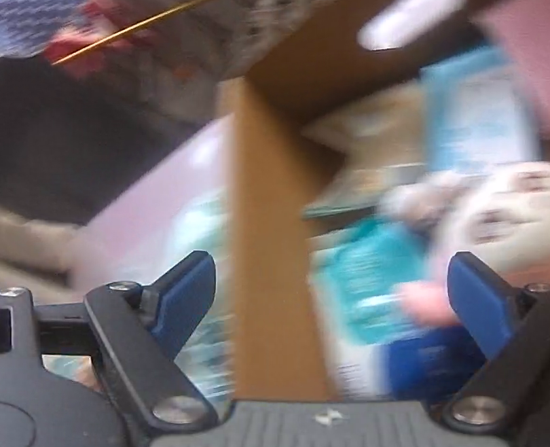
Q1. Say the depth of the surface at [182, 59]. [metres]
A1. Maybe 1.66 m.

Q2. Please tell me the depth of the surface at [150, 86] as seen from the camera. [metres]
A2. 1.64 m.

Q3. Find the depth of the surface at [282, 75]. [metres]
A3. It's roughly 0.38 m from the lens.

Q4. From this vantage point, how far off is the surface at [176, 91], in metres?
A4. About 1.64 m.

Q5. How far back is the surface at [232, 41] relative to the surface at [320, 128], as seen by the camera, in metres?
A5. 1.16 m behind.

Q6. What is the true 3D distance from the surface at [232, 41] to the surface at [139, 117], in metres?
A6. ~0.60 m

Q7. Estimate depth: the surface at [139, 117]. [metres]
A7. Roughly 1.09 m from the viewpoint.

